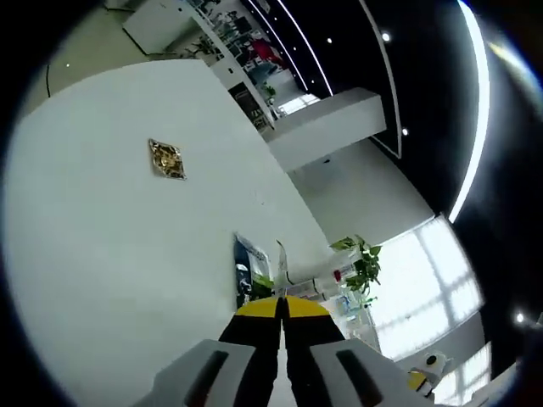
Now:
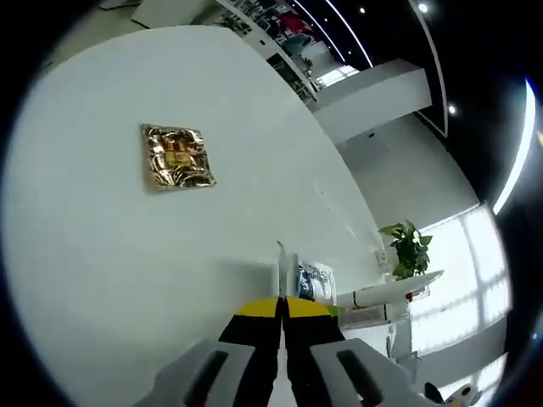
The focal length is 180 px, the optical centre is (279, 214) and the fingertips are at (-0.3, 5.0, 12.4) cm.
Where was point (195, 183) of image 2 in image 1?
[175, 176]
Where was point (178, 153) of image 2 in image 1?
[167, 159]
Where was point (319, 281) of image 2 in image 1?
[256, 259]
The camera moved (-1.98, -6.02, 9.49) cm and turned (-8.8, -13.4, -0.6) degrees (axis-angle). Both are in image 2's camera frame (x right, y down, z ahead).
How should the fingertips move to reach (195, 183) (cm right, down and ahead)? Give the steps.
In image 1: (175, 176)
Lens distortion: too large to triangulate
Depth by eye: about 13.1 cm
Right of the camera: about -6.7 cm
Down from the camera: about -2.5 cm
Offset = (right, down, depth) - fingertips = (-6.7, -2.5, 13.1) - (-0.3, 5.0, 12.4) = (-6.4, -7.5, 0.7) cm
Is that point where the fingertips would close? no
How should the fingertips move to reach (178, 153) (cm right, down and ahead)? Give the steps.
In image 1: (167, 159)
Lens distortion: too large to triangulate
Depth by eye: about 12.4 cm
Right of the camera: about -8.3 cm
Down from the camera: about -5.0 cm
Offset = (right, down, depth) - fingertips = (-8.3, -5.0, 12.4) - (-0.3, 5.0, 12.4) = (-8.0, -10.0, 0.0) cm
Is that point where the fingertips would close? no
